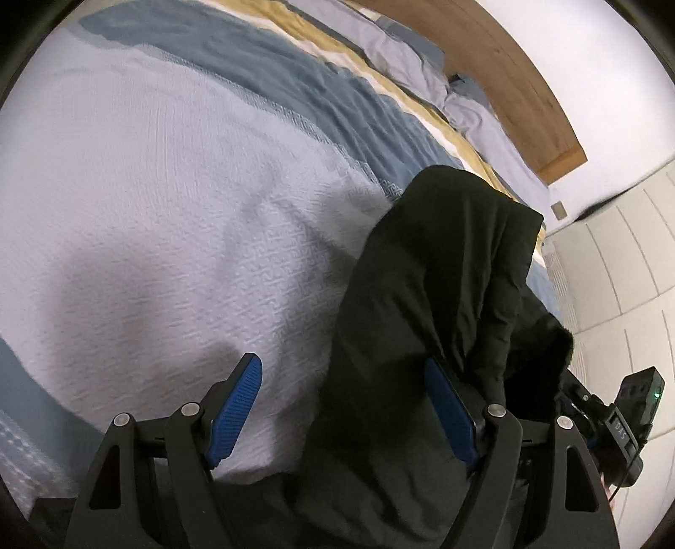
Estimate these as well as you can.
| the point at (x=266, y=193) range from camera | 0.18 m |
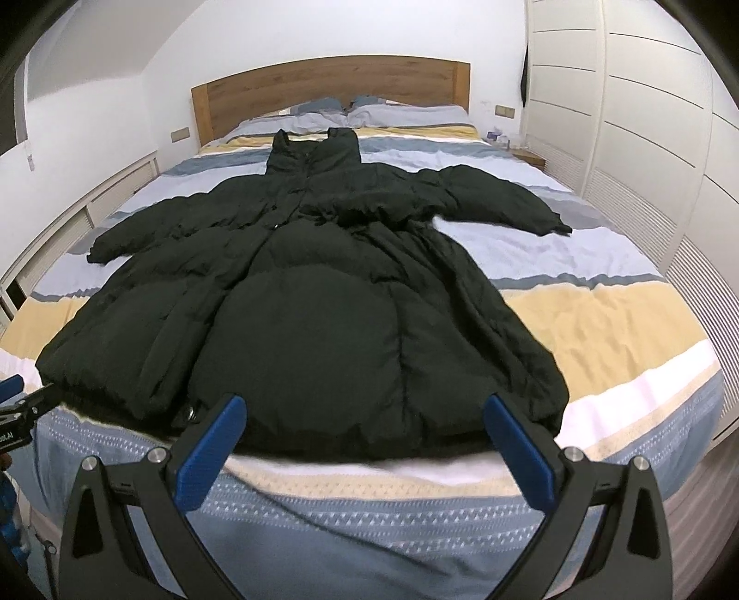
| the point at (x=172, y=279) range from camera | 0.28 m |
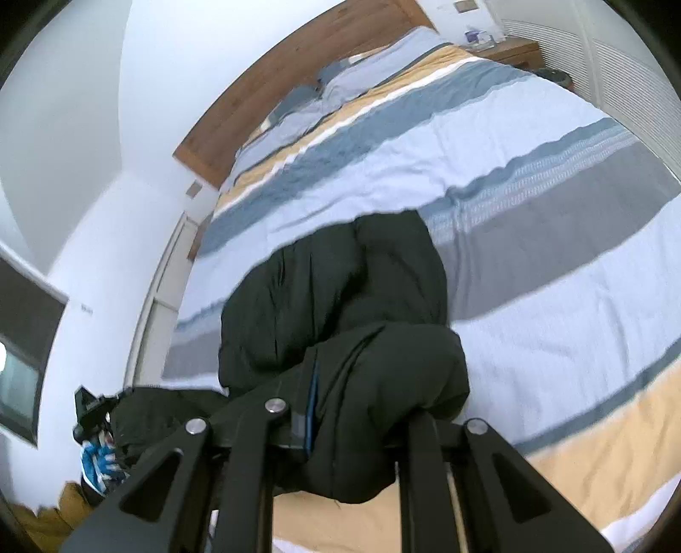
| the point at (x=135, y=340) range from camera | 1.24 m |
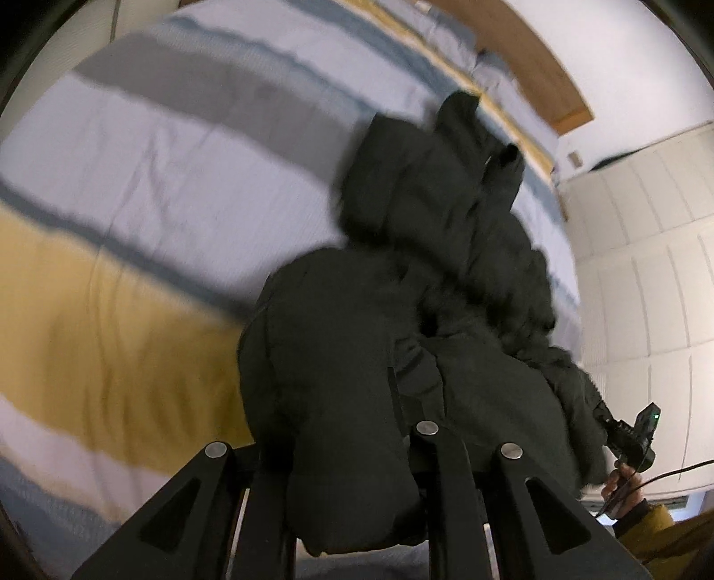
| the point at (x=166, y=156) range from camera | 0.20 m |
